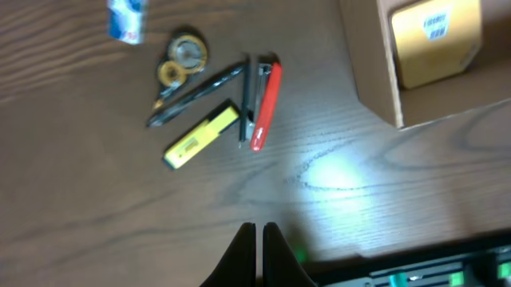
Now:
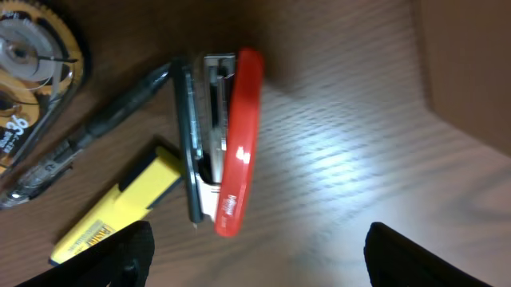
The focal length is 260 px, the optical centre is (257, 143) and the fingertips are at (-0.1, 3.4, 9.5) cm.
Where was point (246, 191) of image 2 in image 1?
[268, 126]
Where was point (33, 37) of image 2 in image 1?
[193, 50]
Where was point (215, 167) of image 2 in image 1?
[255, 113]
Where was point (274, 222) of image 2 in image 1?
[279, 153]
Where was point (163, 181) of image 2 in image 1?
[230, 118]
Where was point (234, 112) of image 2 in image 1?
[268, 88]
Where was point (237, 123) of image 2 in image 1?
[268, 93]
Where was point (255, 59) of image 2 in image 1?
[279, 67]
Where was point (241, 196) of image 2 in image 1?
[265, 128]
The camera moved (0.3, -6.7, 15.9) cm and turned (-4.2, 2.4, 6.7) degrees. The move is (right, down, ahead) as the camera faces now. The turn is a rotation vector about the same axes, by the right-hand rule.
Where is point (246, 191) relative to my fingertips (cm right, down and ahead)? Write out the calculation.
Match in image 1: (268, 126)
Lens distortion: small
Corrected for the turn = (268, 126) rotated by (4.2, -2.4, -6.7) degrees = (254, 106)
Disparity in y = 106 − 191 = -85 px
Pixels from centre = 106 − 143 = -37 px
Depth = (focal length × move down − pixels from centre × move ahead) / disparity = (260 × (-6.7) − (-37) × 15.9) / (-85) = (-1742 − (-588.3)) / (-85) = -1153.7 / (-85) = 13.6 cm
Right of the camera = (x − centre x) × depth / focal length = (246 − 257) × 13.6 / 260 = -0.6 cm
Down from the camera = (y − centre y) × depth / focal length = (191 − 143) × 13.6 / 260 = 2.5 cm
Offset = (right, down, depth) − fingertips = (-0.6, 2.5, 13.6) − (-0.1, 3.4, 9.5) = (-0.5, -0.9, 4.1) cm
If I closed now, would that point be between the fingertips? no
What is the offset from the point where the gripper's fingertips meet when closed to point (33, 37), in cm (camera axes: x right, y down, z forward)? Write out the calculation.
Match in image 1: (193, 50)
Lens distortion: small
Corrected for the turn = (193, 50) rotated by (4.2, -2.4, -6.7) degrees = (167, 36)
Disparity in x = 167 − 33 = 134 px
Pixels from centre = 167 − 257 = -90 px
Depth = (focal length × move right − pixels from centre × move ahead) / disparity = (260 × 0.3 − (-90) × 15.9) / 134 = (78 − (-1431)) / 134 = 1509 / 134 = 11.3 cm
Right of the camera = (x − centre x) × depth / focal length = (33 − 257) × 11.3 / 260 = -9.7 cm
Down from the camera = (y − centre y) × depth / focal length = (37 − 143) × 11.3 / 260 = -4.6 cm
Offset = (right, down, depth) − fingertips = (-9.7, -4.6, 11.3) − (-0.1, 3.4, 9.5) = (-9.6, -8.0, 1.8) cm
If I closed now, would that point be between the fingertips? no
